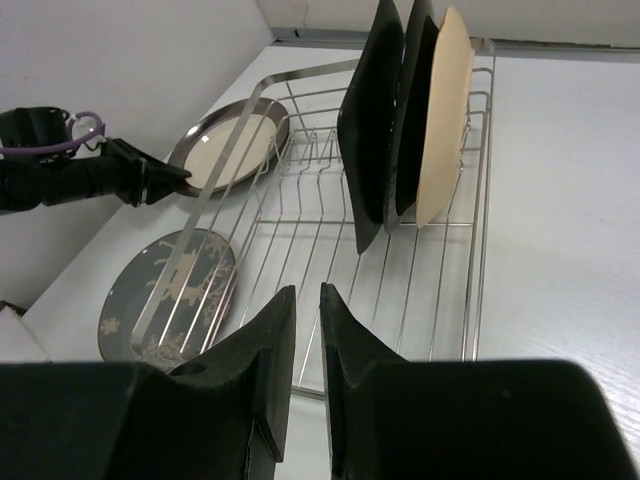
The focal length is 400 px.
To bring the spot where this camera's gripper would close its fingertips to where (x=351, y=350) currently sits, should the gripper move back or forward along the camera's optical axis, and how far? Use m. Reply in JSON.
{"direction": "back", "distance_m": 0.064}

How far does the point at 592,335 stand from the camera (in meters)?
0.333

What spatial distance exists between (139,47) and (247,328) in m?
0.744

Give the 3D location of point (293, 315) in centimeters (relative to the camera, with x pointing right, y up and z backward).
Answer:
(-1.0, -2.5, -13.6)

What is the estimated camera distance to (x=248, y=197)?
529 mm

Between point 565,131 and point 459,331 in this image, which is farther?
point 565,131

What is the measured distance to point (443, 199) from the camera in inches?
13.89

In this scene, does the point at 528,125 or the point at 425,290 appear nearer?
the point at 425,290

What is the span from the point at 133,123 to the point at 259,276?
432 millimetres

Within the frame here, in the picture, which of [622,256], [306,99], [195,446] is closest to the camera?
[195,446]

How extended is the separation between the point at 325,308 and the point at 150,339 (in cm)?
44.8

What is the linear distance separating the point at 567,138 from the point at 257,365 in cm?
49.5

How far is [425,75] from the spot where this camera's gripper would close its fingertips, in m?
0.216

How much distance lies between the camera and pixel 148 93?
716 millimetres

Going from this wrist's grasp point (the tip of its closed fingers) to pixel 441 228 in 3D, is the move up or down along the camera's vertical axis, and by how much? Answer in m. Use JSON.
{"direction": "up", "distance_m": 0.035}

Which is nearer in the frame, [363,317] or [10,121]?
[363,317]

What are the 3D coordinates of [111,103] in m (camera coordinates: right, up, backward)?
(-0.363, 0.241, -0.676)

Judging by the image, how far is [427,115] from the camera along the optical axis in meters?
0.288

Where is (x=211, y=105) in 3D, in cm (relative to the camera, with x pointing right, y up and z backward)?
(-22.9, 28.5, -81.7)

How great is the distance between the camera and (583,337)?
13.16 inches

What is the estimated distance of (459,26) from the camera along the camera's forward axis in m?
0.314

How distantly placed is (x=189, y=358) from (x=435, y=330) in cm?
27.8

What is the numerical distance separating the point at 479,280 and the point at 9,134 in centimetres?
56.2

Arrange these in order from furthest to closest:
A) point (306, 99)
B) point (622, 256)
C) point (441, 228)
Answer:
1. point (306, 99)
2. point (441, 228)
3. point (622, 256)

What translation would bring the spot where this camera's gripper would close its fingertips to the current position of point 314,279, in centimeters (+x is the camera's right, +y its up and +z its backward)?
(-0.4, -2.3, -31.4)

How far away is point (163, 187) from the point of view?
606mm

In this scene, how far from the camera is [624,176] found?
0.400 m
